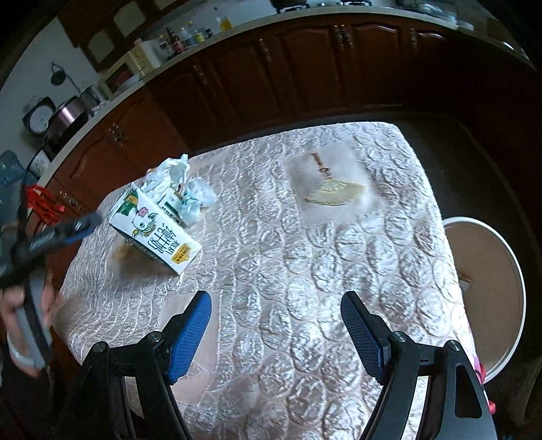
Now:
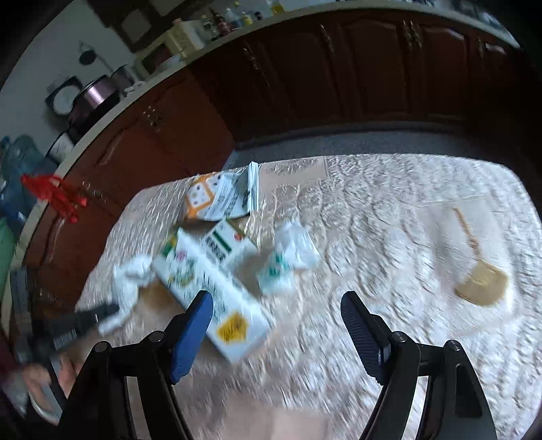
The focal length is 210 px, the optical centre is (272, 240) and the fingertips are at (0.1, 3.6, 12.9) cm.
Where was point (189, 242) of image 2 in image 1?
[148, 201]
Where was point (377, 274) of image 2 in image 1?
[249, 200]
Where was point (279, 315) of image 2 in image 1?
[194, 236]
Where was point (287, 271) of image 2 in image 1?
[195, 206]
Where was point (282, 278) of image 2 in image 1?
[190, 209]
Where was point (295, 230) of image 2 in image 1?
[199, 182]
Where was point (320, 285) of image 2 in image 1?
[216, 213]
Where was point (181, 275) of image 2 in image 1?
[144, 227]
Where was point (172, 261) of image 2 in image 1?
[135, 216]
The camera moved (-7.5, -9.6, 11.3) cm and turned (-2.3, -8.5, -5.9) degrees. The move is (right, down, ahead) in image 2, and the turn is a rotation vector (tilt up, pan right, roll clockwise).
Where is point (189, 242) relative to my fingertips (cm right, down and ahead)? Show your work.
Same point in image 1: (148, 201)
Lens distortion: too large to triangulate
Depth ≈ 17.3 cm
Right of the camera ≈ -7.3 cm
Down from the camera ≈ 0.2 cm
Offset = (right, down, depth) - fingertips = (-7.3, 0.2, 17.3) - (0.1, 3.6, 12.9) = (-7.4, -3.4, 4.4) cm
If I closed now, would that point be between the fingertips? no
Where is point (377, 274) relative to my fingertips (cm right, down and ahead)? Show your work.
Same point in image 1: (249, 200)
Lens distortion: too large to triangulate
Depth ≈ 16.5 cm
Right of the camera ≈ 9.0 cm
Down from the camera ≈ 2.9 cm
Offset = (right, down, depth) - fingertips = (9.0, 2.9, 16.5) - (0.1, 3.6, 12.9) = (8.9, -0.7, 3.6) cm
If I closed now, would that point be between the fingertips? no
